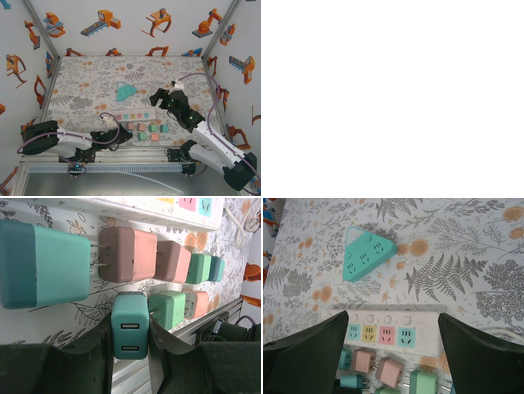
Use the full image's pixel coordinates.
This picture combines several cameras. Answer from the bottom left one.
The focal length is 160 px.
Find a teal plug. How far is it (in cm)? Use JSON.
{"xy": [130, 320], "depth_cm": 10.6}
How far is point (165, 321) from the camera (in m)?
0.179
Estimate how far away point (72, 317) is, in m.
0.126
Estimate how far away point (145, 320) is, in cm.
10.6
